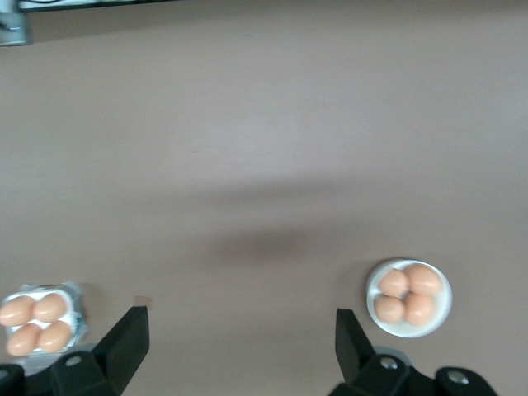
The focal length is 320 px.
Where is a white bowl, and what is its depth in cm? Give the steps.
Pixel: (402, 329)
Opposite edges: (409, 259), (409, 337)
Span in pixels = 337 - 259 = 78 px
True span ≈ 11.8 cm
Distance from the camera = focal length · true span / span in pixels = 320 · 11.8 / 78 = 48.4 cm
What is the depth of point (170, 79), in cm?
48.0
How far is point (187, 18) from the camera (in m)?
0.470
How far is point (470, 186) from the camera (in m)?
0.500
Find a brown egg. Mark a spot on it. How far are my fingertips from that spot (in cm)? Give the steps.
Where the fingertips would meet: at (245, 315), depth ≈ 16.4 cm
Brown egg: at (17, 311), depth ≈ 46.5 cm
Ahead = object depth - fingertip depth = 46.5 - 16.4 = 30.1 cm
Right of the fingertips ≈ -35.5 cm
Down from the fingertips ≈ 10.5 cm
Straight-line distance = √(ahead² + right² + down²) = √(30.1² + (-35.5)² + 10.5²) = 47.7 cm
